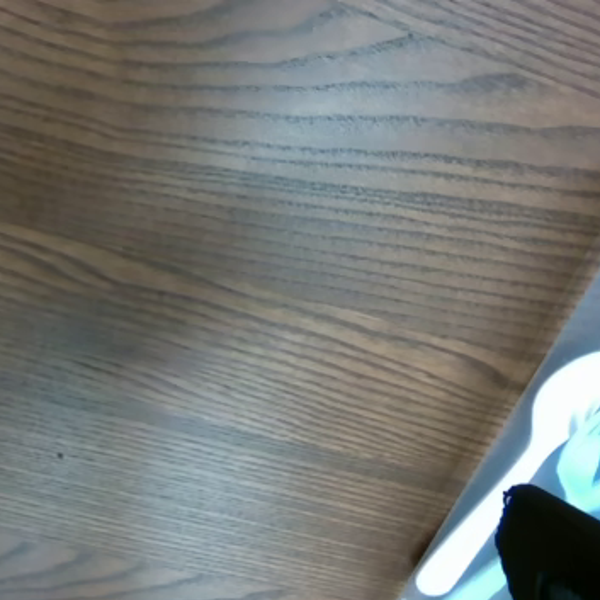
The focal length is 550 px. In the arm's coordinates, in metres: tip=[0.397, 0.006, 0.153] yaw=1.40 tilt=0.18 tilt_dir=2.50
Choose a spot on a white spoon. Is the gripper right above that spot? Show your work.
White spoon: pixel (573, 393)
Spot straight below the gripper: (202, 279)
Offset right in the picture: about 0.181 m
Offset up in the picture: about -0.057 m
Picture right, in the arm's axes = (cos(yaw), sin(yaw)) = (cos(1.40), sin(1.40)) = (0.170, 0.985)
Picture up, in the arm's axes = (-sin(yaw), cos(yaw)) = (-0.985, 0.170)
Move = offset right * picture right + offset up * picture up = 0.181 * (0.170, 0.985) + (-0.057) * (-0.985, 0.170) = (0.087, 0.169) m
Target = tip + move = (0.397, 0.006) + (0.087, 0.169) = (0.484, 0.175) m
Length of the move = sqrt(0.087^2 + 0.169^2) = 0.190 m
Lined up (within 0.02 m)? 0.190 >= 0.02, so no
